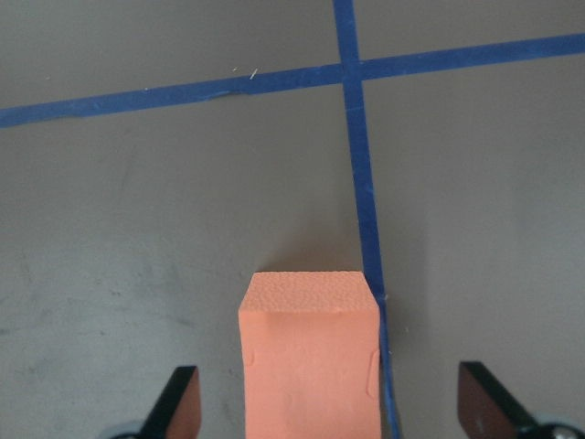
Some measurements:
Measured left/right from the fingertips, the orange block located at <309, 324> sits 0.6 cm left.
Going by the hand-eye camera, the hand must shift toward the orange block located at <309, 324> up.
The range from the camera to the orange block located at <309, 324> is 16.8 cm.
